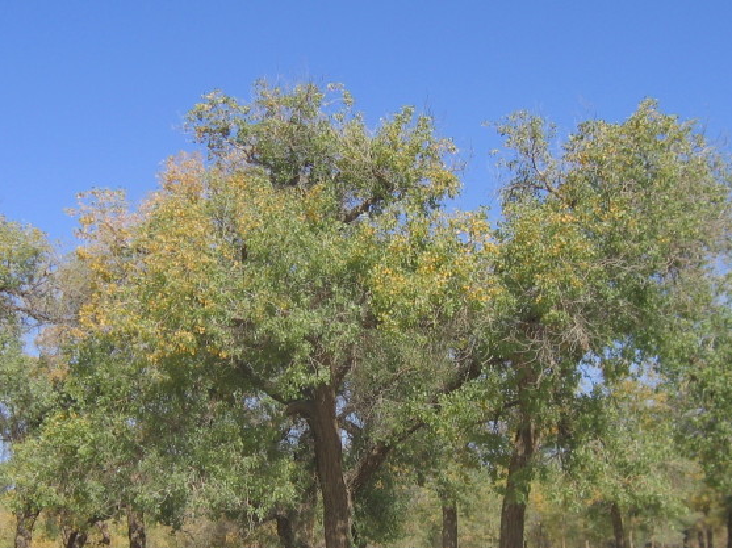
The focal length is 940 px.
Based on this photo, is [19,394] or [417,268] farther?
[19,394]

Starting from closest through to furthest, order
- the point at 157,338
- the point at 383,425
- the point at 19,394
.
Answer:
the point at 157,338
the point at 383,425
the point at 19,394

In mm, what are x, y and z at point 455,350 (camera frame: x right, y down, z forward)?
(1581, 1362, 16765)

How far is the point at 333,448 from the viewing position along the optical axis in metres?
17.5

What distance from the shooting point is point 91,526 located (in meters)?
33.2

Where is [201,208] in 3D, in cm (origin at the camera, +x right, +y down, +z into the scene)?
(-291, -115, 1672)

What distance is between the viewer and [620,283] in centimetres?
1568

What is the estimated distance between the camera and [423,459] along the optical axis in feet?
66.9

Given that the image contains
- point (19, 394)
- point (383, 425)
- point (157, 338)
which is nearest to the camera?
point (157, 338)

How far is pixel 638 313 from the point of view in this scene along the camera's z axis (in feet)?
52.3

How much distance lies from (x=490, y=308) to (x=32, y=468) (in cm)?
940

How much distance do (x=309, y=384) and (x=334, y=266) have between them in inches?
80.7

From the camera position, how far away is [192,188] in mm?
19654

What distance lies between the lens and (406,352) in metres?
15.9

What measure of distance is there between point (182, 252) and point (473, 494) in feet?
47.2

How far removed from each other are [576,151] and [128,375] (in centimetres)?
904

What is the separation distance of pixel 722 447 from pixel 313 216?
927 cm

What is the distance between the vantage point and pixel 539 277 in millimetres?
15066

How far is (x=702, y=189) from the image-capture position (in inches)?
647

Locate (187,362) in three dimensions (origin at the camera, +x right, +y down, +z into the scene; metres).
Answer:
(-3.06, 1.51, 15.98)

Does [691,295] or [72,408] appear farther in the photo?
[72,408]

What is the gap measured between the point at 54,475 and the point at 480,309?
30.3ft
